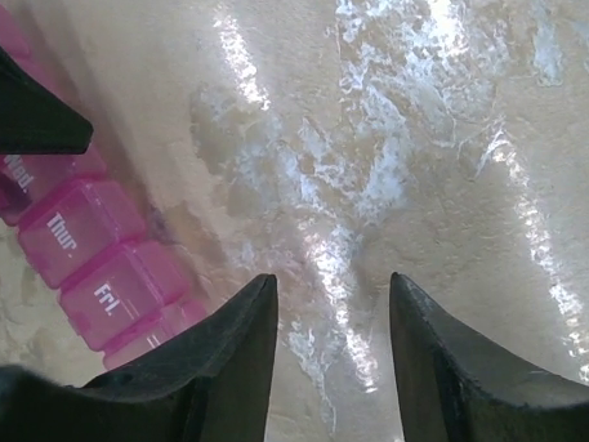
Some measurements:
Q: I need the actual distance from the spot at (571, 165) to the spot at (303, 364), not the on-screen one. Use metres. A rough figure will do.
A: 0.13 metres
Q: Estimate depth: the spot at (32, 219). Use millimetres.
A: 195 millimetres
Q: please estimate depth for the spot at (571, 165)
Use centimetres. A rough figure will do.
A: 17 centimetres
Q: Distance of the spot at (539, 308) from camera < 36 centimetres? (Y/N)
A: Y
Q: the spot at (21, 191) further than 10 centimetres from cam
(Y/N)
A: Y
